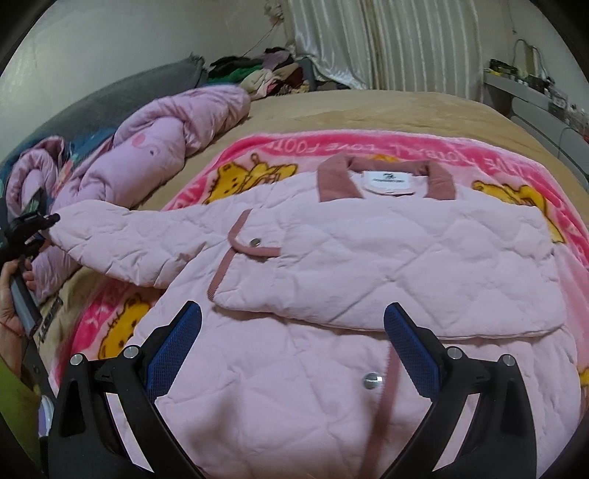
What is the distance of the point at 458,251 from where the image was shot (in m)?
0.186

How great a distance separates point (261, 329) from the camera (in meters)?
0.207

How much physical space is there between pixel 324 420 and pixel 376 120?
806 millimetres

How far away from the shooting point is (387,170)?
0.370 meters

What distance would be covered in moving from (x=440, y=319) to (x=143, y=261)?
38.0cm

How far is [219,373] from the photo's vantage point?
0.577 feet

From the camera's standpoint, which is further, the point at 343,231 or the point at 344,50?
the point at 344,50

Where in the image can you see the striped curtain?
[387, 41]

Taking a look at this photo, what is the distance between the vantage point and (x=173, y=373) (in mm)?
72

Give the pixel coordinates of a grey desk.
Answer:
(533,95)

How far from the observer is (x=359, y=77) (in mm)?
1812

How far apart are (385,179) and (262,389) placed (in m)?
0.351

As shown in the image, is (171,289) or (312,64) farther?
(312,64)

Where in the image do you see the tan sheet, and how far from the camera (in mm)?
(367, 111), 762 mm

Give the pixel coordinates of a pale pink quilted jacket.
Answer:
(331, 280)

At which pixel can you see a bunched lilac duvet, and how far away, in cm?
(155, 147), 58.0 cm

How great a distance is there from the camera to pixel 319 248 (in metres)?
0.228

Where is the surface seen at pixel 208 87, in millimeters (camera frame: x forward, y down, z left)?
(815, -714, 389)

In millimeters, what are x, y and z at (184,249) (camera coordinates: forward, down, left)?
(300, 11, 156)

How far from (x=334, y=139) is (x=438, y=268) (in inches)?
18.58

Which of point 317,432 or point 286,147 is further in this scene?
point 286,147

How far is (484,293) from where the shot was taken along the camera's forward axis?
153 millimetres

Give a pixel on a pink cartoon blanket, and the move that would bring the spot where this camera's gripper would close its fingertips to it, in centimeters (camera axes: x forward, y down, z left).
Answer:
(280,147), offset (42.1, -28.0, 3.2)
